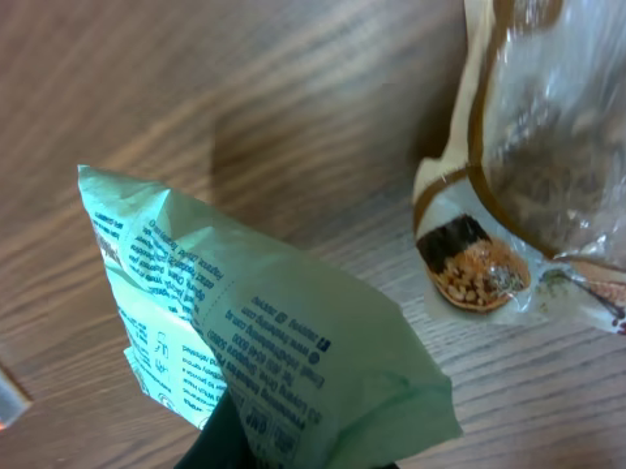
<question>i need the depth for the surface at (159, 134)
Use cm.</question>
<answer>19.1 centimetres.</answer>
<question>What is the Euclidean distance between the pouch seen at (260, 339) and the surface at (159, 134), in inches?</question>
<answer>5.8 inches.</answer>
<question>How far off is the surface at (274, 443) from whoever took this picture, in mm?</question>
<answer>64 millimetres.</answer>
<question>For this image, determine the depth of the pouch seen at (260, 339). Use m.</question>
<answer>0.073 metres.</answer>
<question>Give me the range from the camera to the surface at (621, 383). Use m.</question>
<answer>0.196 metres.</answer>
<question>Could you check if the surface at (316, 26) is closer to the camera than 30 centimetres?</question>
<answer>Yes.</answer>
